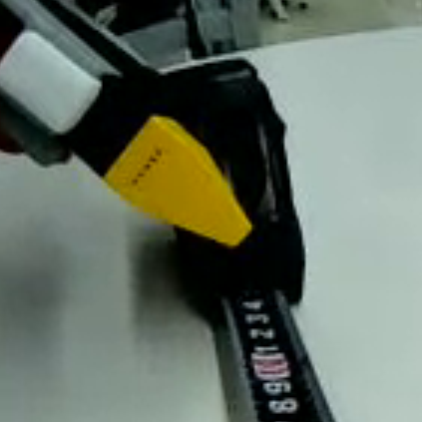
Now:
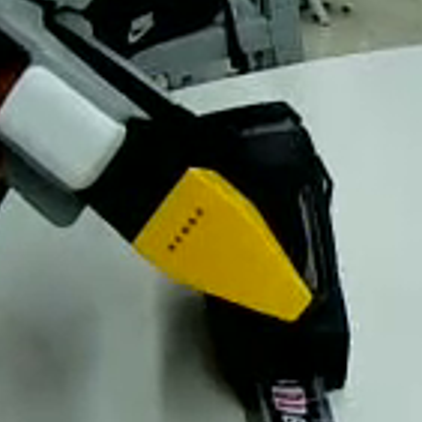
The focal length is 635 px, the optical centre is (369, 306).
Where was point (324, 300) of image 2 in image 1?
[278, 220]
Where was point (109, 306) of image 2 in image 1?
[85, 250]
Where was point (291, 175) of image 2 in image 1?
[248, 114]
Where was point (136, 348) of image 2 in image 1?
[111, 286]
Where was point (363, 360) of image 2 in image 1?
[317, 288]
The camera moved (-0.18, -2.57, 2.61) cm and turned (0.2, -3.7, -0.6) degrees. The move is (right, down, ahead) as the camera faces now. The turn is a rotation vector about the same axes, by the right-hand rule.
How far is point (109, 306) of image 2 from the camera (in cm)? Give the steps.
Same point in image 1: (85, 250)
Lens distortion: too large to triangulate
Depth ~ 26.7 cm
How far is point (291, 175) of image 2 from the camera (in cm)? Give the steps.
Same point in image 1: (248, 114)
Lens distortion: too large to triangulate
Depth ~ 18.9 cm
